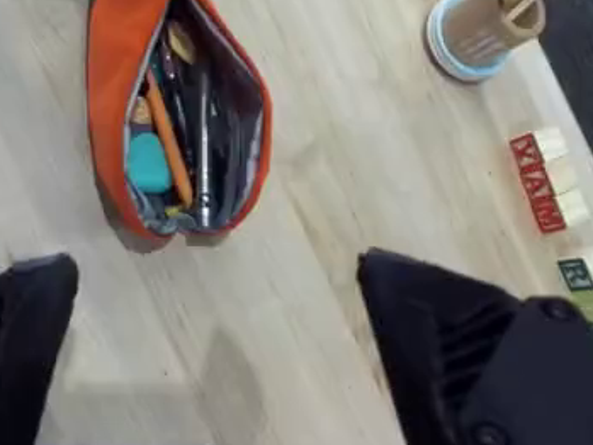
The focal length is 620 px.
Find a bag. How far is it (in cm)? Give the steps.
Position in the image: (177, 87)
Opposite edges: (87, 82), (262, 82)
Apparent span = 262 - 87 = 175 px
True span ≈ 11.9 cm
Depth = focal length × true span / apparent span = 620 × 11.9 / 175 = 42.2 cm
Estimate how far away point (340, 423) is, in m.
0.482
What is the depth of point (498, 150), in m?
0.567
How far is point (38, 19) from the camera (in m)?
0.460
